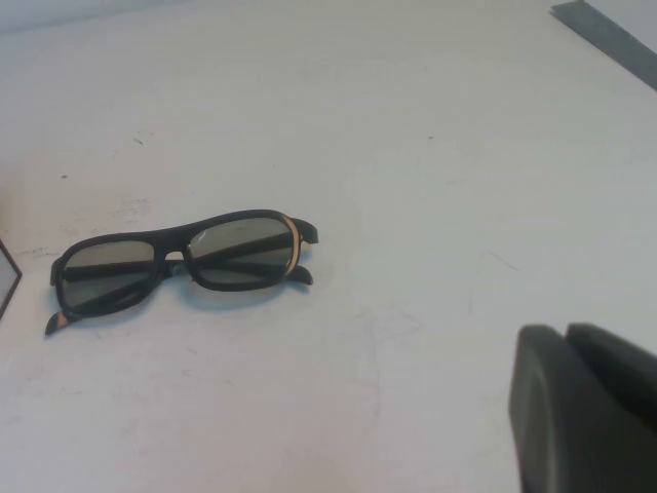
[request] please estimate depth for pixel (490, 274)
Answer in centimeters. Tell me briefly.
[reply] Its depth is about 33.8cm.
[request] Could you estimate how far pixel (161, 375) is from the camera? Answer in centimeters. Tell me briefly.
[reply] 32.5cm or so.
[request] What distance separates pixel (26, 451) from the camera? Answer in centimeters. Tell me briefly.
[reply] Close to 30.2cm.
[request] From where this photo was taken, how far away is pixel (574, 113)? Answer in centimeters. Tell me briefly.
[reply] It's roughly 44.2cm from the lens.
[request] Report the depth value at pixel (476, 96). Answer in centimeters. Tell me briefly.
[reply] The camera is 48.4cm from pixel (476, 96).
[request] Estimate the distance that separates pixel (26, 451) and pixel (476, 96). Answer in centimeters. Tell me briefly.
[reply] I'd say 38.6cm.
[request] Give me the direct distance from pixel (234, 175) to pixel (490, 274). Answer in centimeters. Tell me briefly.
[reply] Approximately 20.9cm.
[request] Find the distance between pixel (234, 175) and the camera. Answer in centimeters. Tell me briefly.
[reply] Close to 45.7cm.
